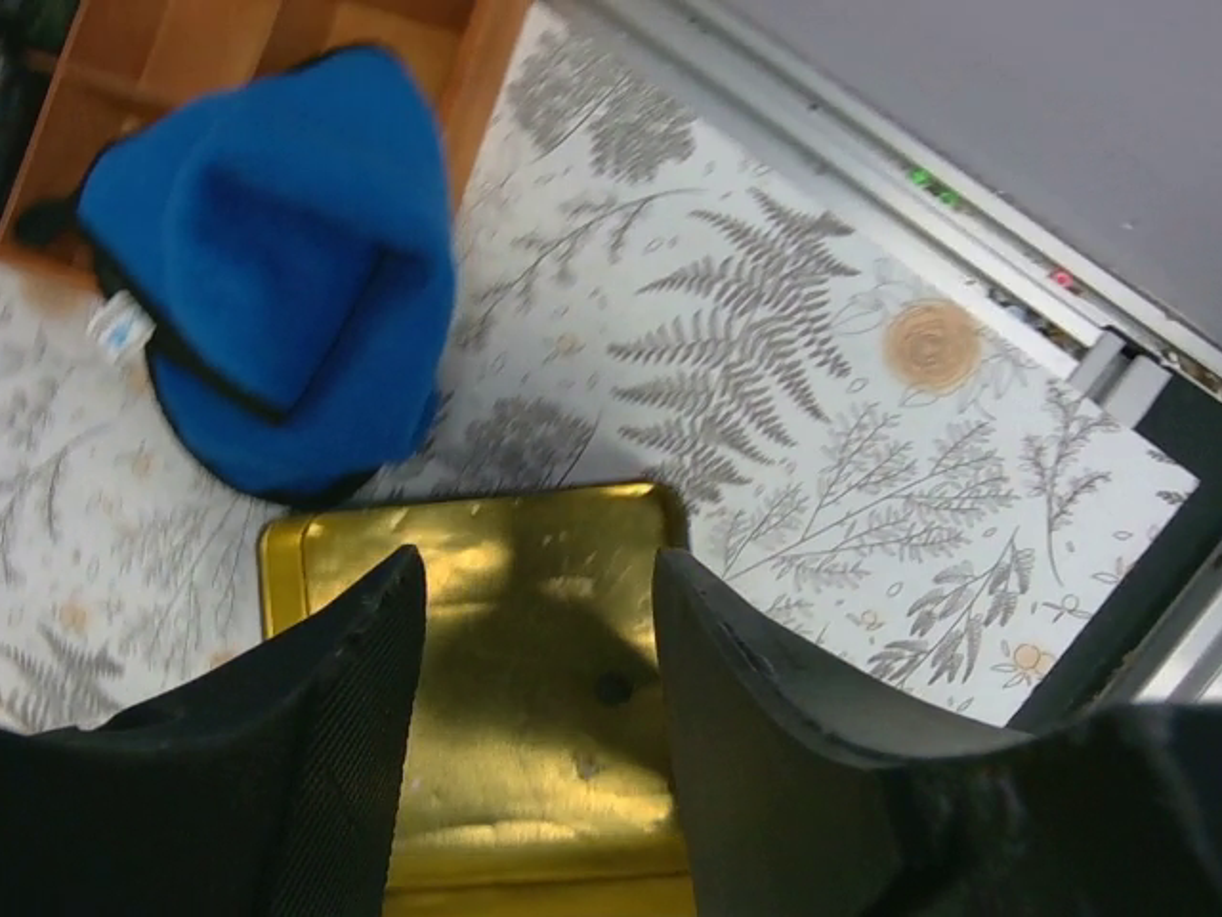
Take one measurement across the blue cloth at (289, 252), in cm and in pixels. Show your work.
Physical size: about 14.0 cm
Opposite edges: (225, 91), (375, 468)
Apparent size = sqrt((375 - 225)^2 + (468 - 91)^2) = 406 px
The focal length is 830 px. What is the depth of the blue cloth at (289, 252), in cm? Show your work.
Distance from the camera = focal length * physical size / apparent size = 830 * 14.0 / 406 = 28.6 cm
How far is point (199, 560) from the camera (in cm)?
38.6
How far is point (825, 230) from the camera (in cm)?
36.7
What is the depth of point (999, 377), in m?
0.356
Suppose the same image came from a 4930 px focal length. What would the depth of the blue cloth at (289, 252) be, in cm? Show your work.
Distance from the camera = focal length * physical size / apparent size = 4930 * 14.0 / 406 = 170.0 cm
